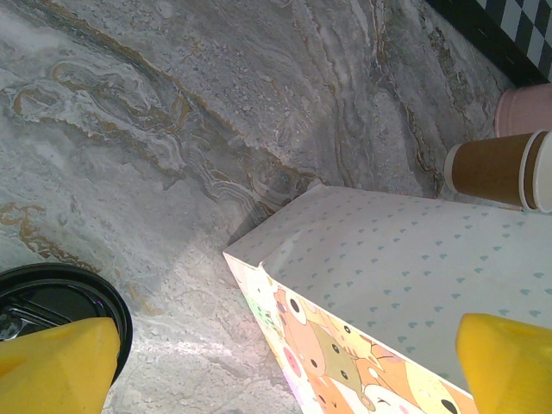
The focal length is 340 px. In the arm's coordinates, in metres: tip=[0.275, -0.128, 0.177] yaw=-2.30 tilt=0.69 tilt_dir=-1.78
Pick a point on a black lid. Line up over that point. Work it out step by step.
Black lid: at (43, 297)
Spot straight below the gripper: (141, 235)
Gap right in the picture ≈ -0.057 m
Gap up in the picture ≈ -0.027 m
Picture right, in the arm's axes = (cos(yaw), sin(yaw)) = (cos(-2.30), sin(-2.30)) = (-0.666, -0.746)
Picture up, in the arm's axes = (-sin(yaw), cos(yaw)) = (0.746, -0.666)
Move = gap right × picture right + gap up × picture up = -0.057 × (-0.666, -0.746) + (-0.027) × (0.746, -0.666) = (0.018, 0.061) m
Target = tip + move = (0.275, -0.128) + (0.018, 0.061) = (0.293, -0.067) m
Length of the move = √(0.018² + 0.061²) = 0.064 m
Lined up before the move (within 0.02 m)? 0.064 ≥ 0.02, so no
